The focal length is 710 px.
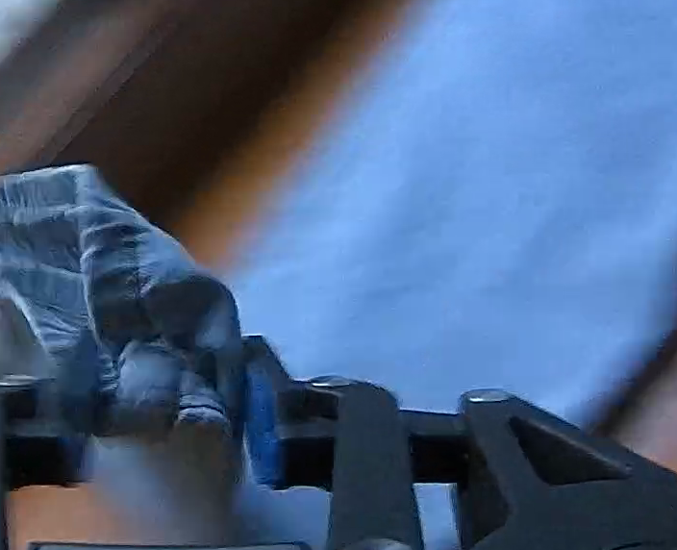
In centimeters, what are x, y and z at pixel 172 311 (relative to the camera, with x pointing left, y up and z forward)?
(3.0, -0.7, 13.1)

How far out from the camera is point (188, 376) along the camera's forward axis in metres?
0.128

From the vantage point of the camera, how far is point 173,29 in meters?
0.404

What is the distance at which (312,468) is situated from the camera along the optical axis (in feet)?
0.312

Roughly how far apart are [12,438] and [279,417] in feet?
0.121

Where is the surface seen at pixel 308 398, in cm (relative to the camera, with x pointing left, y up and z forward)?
(0.4, -1.8, 10.3)

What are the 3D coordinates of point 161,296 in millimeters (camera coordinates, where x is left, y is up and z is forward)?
(33, -4, 131)

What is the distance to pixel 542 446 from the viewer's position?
86mm

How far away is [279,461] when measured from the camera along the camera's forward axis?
3.76 inches

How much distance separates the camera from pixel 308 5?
17.11 inches

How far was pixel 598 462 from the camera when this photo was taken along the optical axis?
3.14 inches

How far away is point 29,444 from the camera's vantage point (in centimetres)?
8.6

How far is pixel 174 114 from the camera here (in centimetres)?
42.1
